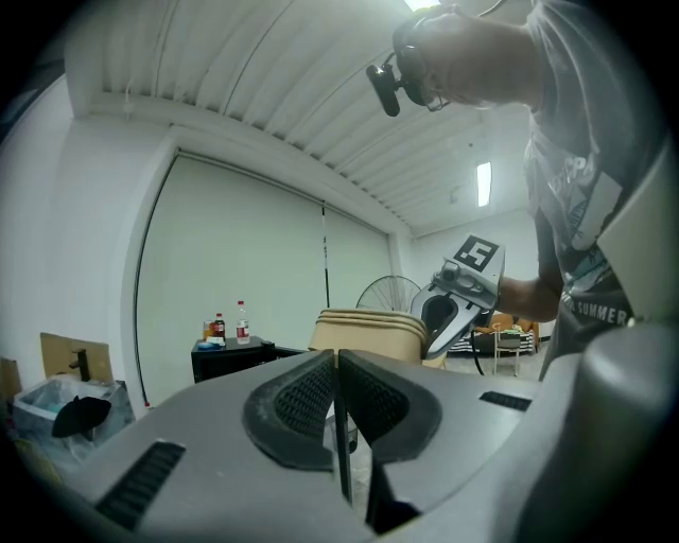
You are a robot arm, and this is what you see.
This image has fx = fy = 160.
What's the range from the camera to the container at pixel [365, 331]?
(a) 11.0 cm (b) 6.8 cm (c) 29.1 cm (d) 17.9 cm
(d) 17.9 cm
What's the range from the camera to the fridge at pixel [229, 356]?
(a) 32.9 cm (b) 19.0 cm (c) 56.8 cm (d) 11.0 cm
(c) 56.8 cm
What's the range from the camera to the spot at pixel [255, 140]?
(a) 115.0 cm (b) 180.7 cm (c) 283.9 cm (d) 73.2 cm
(a) 115.0 cm
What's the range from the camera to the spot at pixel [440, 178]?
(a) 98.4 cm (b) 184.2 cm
(b) 184.2 cm
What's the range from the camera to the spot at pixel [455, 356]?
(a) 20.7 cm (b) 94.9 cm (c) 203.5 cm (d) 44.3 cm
(c) 203.5 cm
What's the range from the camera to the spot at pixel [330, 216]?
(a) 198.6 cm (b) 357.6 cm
(a) 198.6 cm
